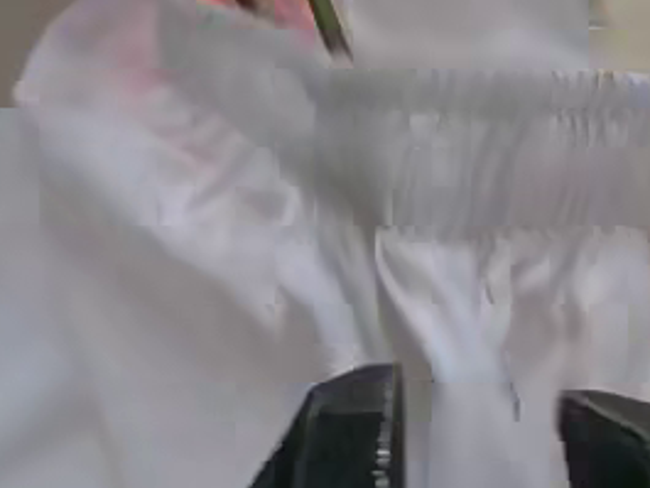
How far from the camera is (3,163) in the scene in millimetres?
297

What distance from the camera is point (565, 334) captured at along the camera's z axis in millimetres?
128

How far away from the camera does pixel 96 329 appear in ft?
0.79

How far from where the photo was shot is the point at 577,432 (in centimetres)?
9.0

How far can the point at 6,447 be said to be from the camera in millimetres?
241

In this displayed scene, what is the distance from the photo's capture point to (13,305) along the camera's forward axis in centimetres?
26.7
